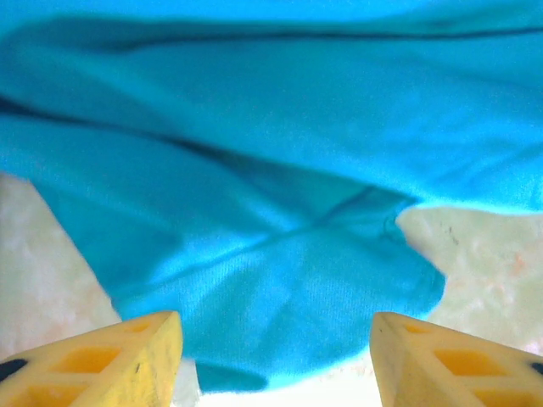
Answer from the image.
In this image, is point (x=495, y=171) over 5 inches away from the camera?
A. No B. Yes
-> B
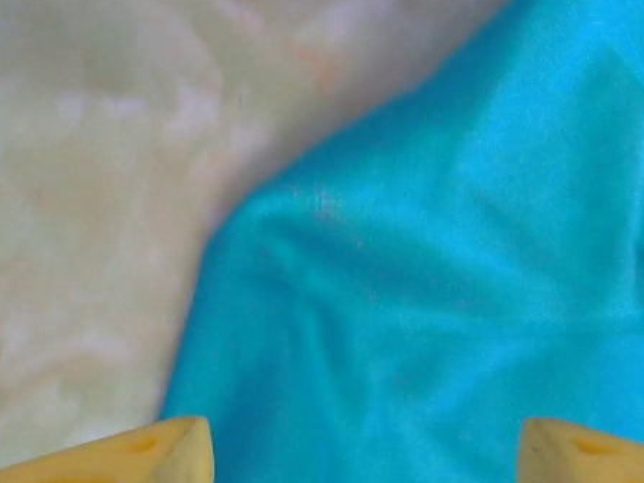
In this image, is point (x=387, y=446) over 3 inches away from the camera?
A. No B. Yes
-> B
